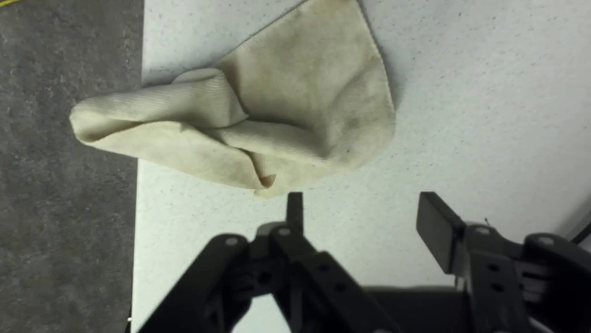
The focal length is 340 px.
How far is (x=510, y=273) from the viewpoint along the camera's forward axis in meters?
0.09

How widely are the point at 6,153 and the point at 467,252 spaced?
1.45m

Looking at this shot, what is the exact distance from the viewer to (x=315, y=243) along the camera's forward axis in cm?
44.3

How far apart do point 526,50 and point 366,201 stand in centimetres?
22.4

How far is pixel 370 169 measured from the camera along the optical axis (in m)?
0.38

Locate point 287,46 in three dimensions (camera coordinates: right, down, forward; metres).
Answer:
(-0.007, -0.098, 0.276)

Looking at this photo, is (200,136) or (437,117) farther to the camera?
(437,117)

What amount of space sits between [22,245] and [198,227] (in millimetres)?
1425

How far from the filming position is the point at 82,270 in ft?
4.97

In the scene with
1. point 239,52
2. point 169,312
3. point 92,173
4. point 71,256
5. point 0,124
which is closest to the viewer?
point 169,312

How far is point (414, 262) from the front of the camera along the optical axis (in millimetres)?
520

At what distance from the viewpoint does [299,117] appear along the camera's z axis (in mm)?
319

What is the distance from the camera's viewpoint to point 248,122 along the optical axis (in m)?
0.30

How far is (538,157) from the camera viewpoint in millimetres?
428

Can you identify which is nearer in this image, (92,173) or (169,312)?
(169,312)

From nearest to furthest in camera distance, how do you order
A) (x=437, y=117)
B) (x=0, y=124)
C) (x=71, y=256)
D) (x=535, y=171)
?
(x=437, y=117), (x=535, y=171), (x=0, y=124), (x=71, y=256)

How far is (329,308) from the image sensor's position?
0.08m

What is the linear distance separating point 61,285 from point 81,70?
1060 mm

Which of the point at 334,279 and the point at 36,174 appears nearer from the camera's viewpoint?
the point at 334,279

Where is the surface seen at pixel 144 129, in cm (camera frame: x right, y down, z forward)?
(-12.3, -3.0, 27.5)

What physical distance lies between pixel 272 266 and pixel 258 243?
0.01m

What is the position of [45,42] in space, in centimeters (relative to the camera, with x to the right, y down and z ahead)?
(-71.9, -35.5, 97.0)

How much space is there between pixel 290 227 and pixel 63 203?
146.2 centimetres
